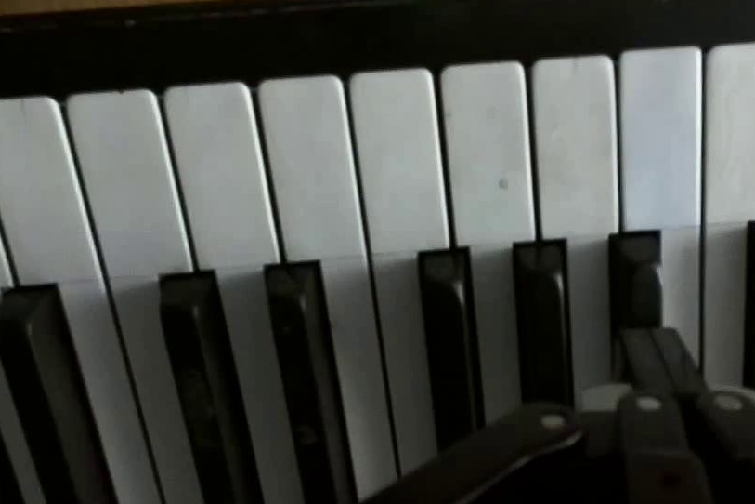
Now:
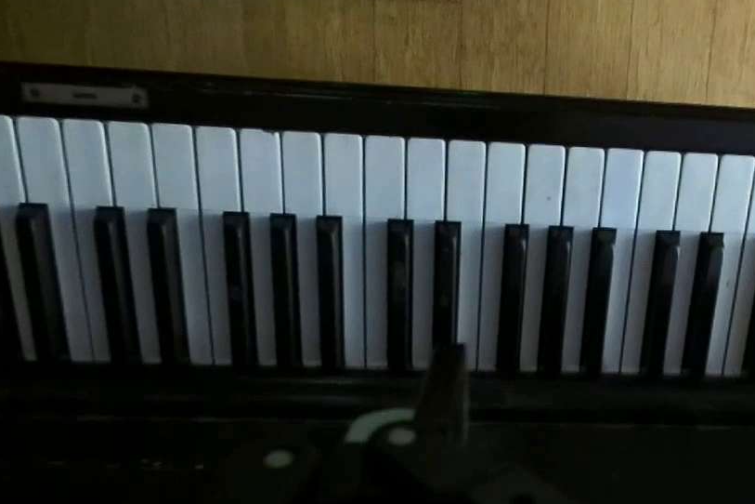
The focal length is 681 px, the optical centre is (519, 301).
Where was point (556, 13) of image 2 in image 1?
out of view
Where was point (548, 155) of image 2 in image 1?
[487, 87]
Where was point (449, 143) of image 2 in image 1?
[256, 89]
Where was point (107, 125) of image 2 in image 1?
out of view
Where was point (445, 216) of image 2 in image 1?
[281, 252]
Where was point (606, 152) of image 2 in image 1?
[617, 63]
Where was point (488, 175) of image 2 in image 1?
[359, 148]
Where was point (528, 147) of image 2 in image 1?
[440, 74]
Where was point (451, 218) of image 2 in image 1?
[296, 254]
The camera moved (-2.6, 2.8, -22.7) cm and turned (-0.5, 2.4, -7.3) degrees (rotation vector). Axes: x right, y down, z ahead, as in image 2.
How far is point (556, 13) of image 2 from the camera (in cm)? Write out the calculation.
Match in image 1: out of view, so can't triangulate
Depth by eye ≈ 109.8 cm
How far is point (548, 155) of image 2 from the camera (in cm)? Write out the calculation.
Match in image 1: (487, 87)
Lens distortion: small
Without the rotation = (487, 87) rotated by (0.5, -2.4, 7.3) degrees = (486, 76)
Shift in y = 76 - 155 = -79 px
Pixels from centre = 76 - 301 = -225 px
Depth = (focal length · move down - pixels from centre · move ahead) / shift = (681 · 2.8 - (-225) · (-22.7)) / (-79) = (1906.8 - 5107.5) / (-79) = -3200.7 / (-79) = 40.5 cm
